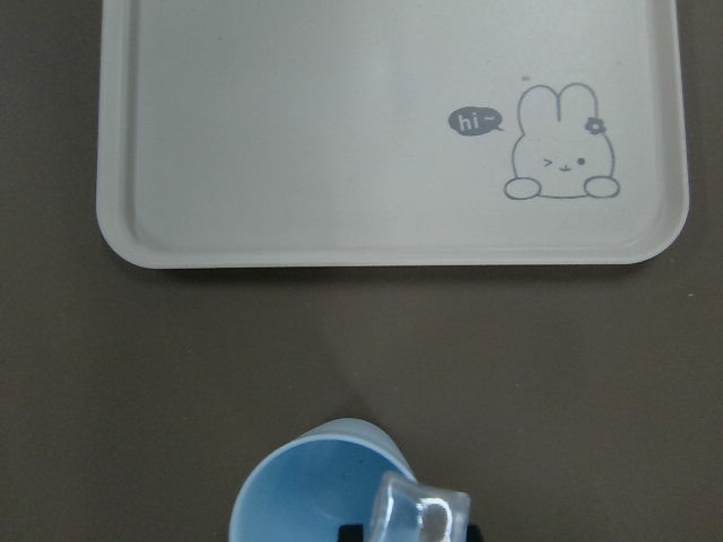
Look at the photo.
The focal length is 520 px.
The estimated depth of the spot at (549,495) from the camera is 267mm.
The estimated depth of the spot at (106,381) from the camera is 285mm.
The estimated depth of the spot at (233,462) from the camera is 278mm.
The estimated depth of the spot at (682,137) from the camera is 273mm.
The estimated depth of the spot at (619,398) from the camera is 269mm.
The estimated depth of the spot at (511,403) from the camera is 272mm.
